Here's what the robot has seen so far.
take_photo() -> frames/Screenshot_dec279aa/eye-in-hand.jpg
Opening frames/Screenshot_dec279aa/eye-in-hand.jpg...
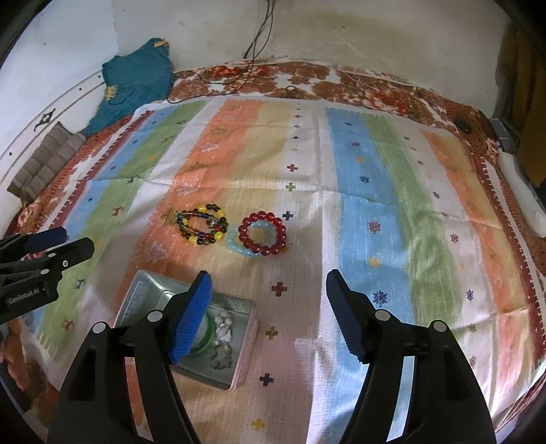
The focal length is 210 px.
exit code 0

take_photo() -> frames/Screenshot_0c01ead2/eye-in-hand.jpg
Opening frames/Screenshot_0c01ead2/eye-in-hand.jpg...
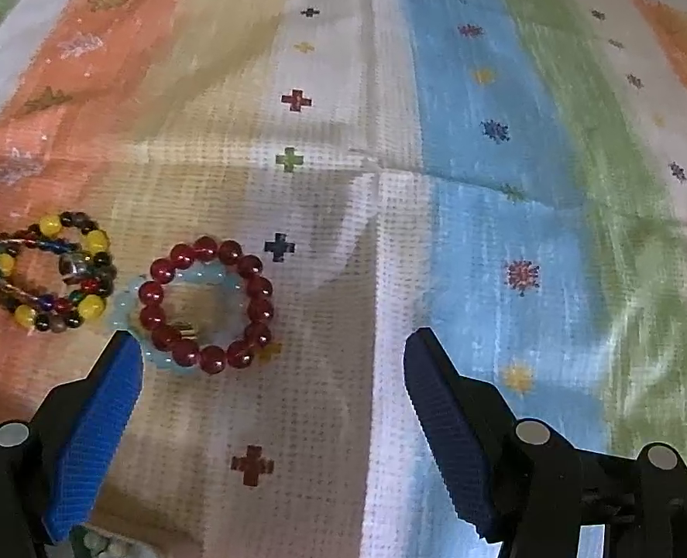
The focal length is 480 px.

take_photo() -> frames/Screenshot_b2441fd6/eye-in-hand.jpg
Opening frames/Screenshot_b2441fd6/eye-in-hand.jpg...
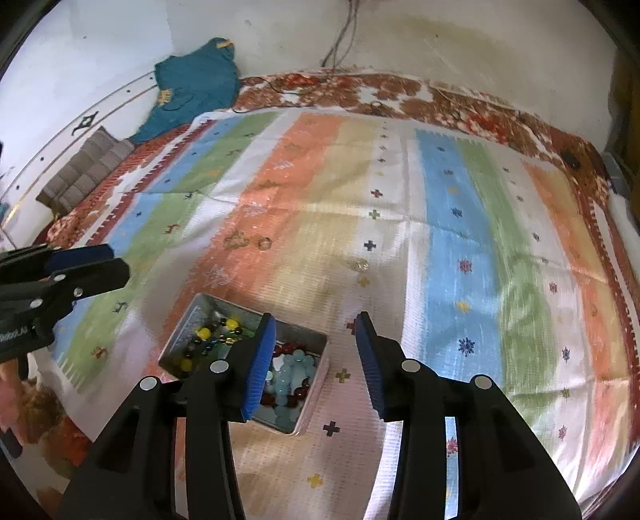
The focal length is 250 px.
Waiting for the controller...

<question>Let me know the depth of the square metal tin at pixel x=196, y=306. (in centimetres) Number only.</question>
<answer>22.3</answer>
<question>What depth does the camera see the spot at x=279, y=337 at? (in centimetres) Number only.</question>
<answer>23.5</answer>
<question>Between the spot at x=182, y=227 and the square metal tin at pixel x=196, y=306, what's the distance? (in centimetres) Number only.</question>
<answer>20.7</answer>
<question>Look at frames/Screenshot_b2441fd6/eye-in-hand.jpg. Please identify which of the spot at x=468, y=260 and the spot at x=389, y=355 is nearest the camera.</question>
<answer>spot at x=389, y=355</answer>
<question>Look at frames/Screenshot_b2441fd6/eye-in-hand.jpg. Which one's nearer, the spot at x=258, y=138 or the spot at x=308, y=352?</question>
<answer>spot at x=308, y=352</answer>
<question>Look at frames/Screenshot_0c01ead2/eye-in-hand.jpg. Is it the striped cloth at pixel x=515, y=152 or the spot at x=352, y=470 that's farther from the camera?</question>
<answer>striped cloth at pixel x=515, y=152</answer>
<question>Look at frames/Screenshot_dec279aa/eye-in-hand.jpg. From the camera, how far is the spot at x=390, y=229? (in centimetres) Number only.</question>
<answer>30.1</answer>
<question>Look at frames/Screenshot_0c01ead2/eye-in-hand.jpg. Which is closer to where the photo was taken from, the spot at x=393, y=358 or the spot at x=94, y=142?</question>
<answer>spot at x=393, y=358</answer>
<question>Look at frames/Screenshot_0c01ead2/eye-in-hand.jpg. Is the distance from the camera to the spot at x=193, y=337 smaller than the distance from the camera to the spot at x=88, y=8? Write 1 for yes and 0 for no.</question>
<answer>1</answer>
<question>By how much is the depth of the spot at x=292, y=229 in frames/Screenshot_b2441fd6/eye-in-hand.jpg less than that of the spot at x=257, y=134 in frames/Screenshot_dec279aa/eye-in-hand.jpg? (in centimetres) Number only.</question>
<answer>10.5</answer>
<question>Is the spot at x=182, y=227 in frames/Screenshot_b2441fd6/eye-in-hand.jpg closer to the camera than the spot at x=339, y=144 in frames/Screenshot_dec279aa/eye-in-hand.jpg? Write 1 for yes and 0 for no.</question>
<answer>1</answer>
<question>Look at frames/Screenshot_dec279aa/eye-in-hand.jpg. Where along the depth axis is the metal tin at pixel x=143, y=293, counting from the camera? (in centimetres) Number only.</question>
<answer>20.3</answer>
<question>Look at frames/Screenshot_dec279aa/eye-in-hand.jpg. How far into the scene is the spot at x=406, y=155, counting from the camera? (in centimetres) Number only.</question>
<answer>43.0</answer>
